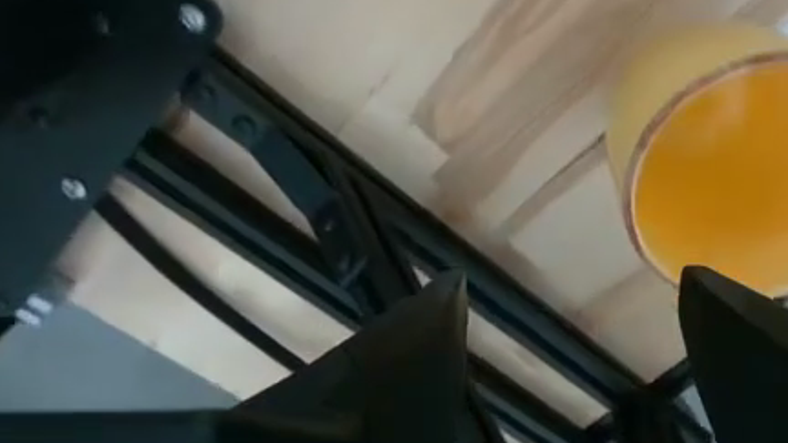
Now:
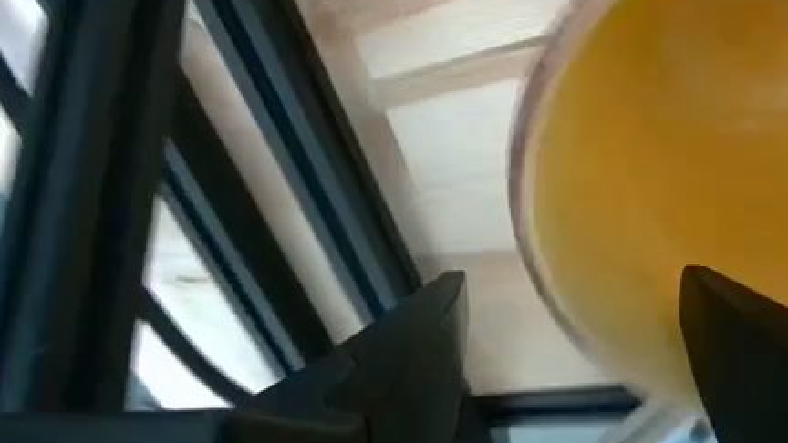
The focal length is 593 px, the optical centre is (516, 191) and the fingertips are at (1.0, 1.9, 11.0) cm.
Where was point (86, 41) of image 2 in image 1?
[382, 290]
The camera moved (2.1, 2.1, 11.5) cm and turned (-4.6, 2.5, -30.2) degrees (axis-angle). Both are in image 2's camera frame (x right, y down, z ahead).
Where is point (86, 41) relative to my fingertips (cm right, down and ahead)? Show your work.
Same point in image 1: (382, 290)
Lens distortion: small
Corrected for the turn = (382, 290) rotated by (4.6, -2.5, 30.2) degrees = (337, 157)
Shift in x = 337 - 86 = 251 px
Pixels from centre = 337 - 516 = -179 px
Depth = (focal length * move right - pixels from centre * move ahead) / shift = (593 * 2.1 - (-179) * 11.5) / 251 = (1245.3 - (-2058.5)) / 251 = 3303.8 / 251 = 13.2 cm
Right of the camera = (x - centre x) * depth / focal length = (86 - 516) * 13.2 / 593 = -9.6 cm
Down from the camera = (y - centre y) * depth / focal length = (41 - 191) * 13.2 / 593 = -3.3 cm
From the fingertips = (right, down, depth) - fingertips = (-9.6, -3.3, 13.2) - (1.0, 1.9, 11.0) = (-10.6, -5.2, 2.2) cm
Between the fingers? no
